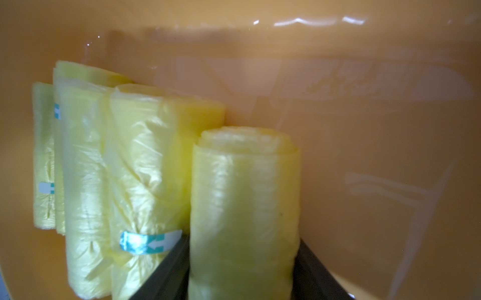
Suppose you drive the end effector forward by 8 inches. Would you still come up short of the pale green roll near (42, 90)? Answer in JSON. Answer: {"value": false}
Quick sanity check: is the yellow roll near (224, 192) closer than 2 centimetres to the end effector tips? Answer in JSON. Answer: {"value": false}
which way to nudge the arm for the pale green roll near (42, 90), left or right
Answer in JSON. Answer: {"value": "left"}
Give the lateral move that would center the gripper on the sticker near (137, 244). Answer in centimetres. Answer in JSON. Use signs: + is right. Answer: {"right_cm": -4.6}
